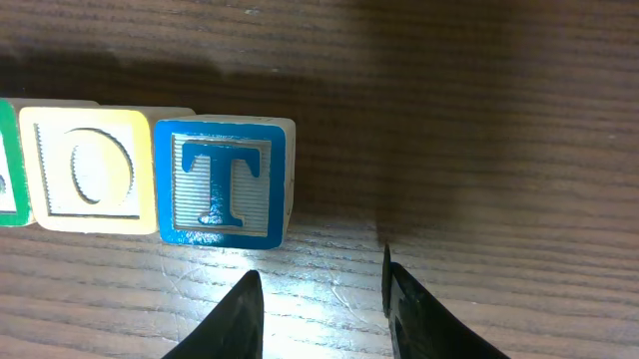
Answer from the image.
Checking alignment with the block seen at x=87, y=150: does the arm go left or right? Tell me briefly. Answer: Pretty sure it's left.
Checking alignment with the cube seen at x=16, y=213: does the arm go left or right? Tell me briefly. Answer: Pretty sure it's left.
up/down in my cam frame to face the cube seen at x=16, y=213
Tell me briefly. Answer: It's up.
how far up or down should you move the gripper, in its own frame, to line up on the block seen at x=87, y=150? Tell me briefly. Answer: It's 0.046 m up.
